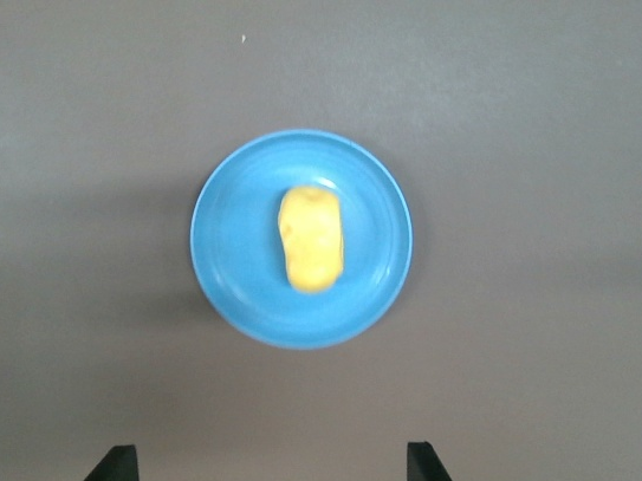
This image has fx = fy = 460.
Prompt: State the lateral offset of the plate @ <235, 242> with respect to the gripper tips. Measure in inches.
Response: That's 1.9 in left.

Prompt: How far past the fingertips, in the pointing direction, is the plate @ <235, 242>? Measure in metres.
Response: Roughly 0.272 m ahead of the tips.

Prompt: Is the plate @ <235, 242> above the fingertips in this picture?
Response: Yes.

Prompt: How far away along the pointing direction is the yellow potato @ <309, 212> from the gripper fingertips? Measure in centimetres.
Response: It's 23.1 cm.

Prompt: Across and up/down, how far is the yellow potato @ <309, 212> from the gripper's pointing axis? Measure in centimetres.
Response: It's 1.8 cm right and 9.5 cm up in the gripper's frame.

